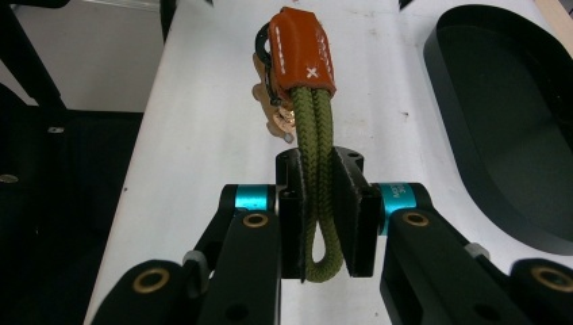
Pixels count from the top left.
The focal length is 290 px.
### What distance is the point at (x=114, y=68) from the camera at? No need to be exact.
115 cm from the camera.

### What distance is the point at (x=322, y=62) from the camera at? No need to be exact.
9 cm from the camera.

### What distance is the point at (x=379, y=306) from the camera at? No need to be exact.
21 cm from the camera.

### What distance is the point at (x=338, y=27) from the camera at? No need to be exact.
36 cm from the camera.

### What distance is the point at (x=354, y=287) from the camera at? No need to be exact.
22 cm from the camera.

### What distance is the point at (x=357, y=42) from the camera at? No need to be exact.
35 cm from the camera.

